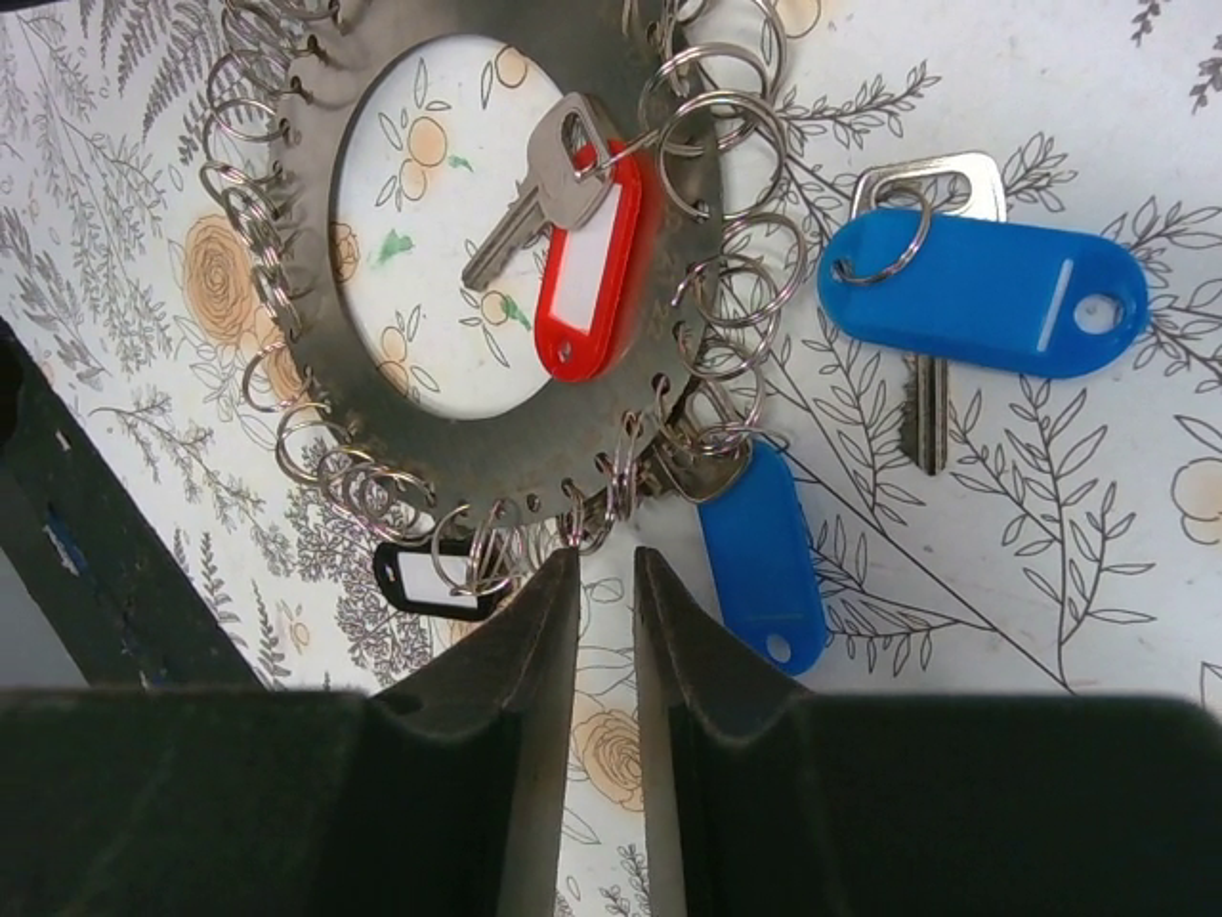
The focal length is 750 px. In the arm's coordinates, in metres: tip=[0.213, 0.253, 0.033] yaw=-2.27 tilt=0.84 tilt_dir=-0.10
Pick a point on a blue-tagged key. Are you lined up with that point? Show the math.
Blue-tagged key: pixel (1016, 297)
Spot straight below the gripper: (655, 537)
Error right in the image ~ 0.067 m
Error up in the image ~ 0.051 m
Image right, in the arm's axes = (cos(yaw), sin(yaw)) = (cos(-2.27), sin(-2.27)) = (-0.644, -0.765)
Image up, in the arm's axes = (-sin(yaw), cos(yaw)) = (0.765, -0.644)
Move = error right * image right + error up * image up = 0.067 * (-0.644, -0.765) + 0.051 * (0.765, -0.644) = (-0.004, -0.084) m
Goal = tip + move = (0.213, 0.253) + (-0.004, -0.084) = (0.209, 0.169) m
Length of the move = sqrt((-0.004)**2 + (-0.084)**2) = 0.084 m
Lined up (within 0.02 m)? 0.084 >= 0.02, so no
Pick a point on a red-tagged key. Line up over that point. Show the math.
Red-tagged key: pixel (583, 323)
Spot straight below the gripper: (655, 537)
Error right in the image ~ -0.012 m
Error up in the image ~ 0.046 m
Image right, in the arm's axes = (cos(yaw), sin(yaw)) = (cos(-2.27), sin(-2.27)) = (-0.644, -0.765)
Image up, in the arm's axes = (-sin(yaw), cos(yaw)) = (0.765, -0.644)
Move = error right * image right + error up * image up = -0.012 * (-0.644, -0.765) + 0.046 * (0.765, -0.644) = (0.043, -0.020) m
Goal = tip + move = (0.213, 0.253) + (0.043, -0.020) = (0.256, 0.233) m
Length of the move = sqrt(0.043**2 + (-0.020)**2) = 0.047 m
Lined up before moving (within 0.02 m)? 0.047 >= 0.02, so no
